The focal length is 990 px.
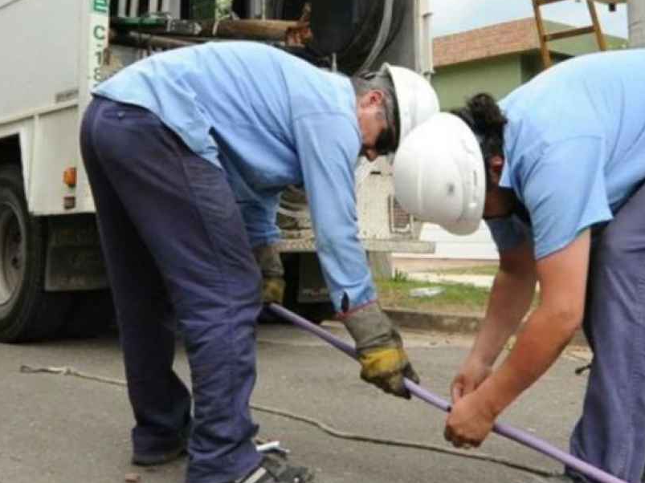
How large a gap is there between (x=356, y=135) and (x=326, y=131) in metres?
0.09

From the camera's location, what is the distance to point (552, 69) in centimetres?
274

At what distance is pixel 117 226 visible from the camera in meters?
3.16

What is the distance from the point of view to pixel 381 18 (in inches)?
265

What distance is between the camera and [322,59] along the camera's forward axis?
700 cm

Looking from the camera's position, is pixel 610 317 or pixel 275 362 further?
pixel 275 362

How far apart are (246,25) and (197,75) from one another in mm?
3308

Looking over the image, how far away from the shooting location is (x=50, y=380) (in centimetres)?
494

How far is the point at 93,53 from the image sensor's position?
523cm

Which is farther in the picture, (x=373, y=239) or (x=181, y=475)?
(x=373, y=239)

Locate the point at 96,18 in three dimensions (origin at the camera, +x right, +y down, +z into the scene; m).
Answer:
(-1.16, -1.16, 5.23)

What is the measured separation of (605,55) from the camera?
2.66 meters

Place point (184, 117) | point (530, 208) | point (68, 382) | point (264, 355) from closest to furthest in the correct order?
point (530, 208) < point (184, 117) < point (68, 382) < point (264, 355)

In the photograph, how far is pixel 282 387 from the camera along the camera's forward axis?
4730 mm

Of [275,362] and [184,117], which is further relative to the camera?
[275,362]

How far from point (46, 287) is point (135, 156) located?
10.6ft

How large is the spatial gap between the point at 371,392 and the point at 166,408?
60.2 inches

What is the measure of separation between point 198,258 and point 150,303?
436mm

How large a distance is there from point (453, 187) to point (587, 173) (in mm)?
331

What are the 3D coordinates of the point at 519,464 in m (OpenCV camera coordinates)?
(0.64, 0.72, 3.18)

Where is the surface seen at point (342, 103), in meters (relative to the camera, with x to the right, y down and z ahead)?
(0.06, -0.38, 2.75)

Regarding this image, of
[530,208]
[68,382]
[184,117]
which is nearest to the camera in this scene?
[530,208]

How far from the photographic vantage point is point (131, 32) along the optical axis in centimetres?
595
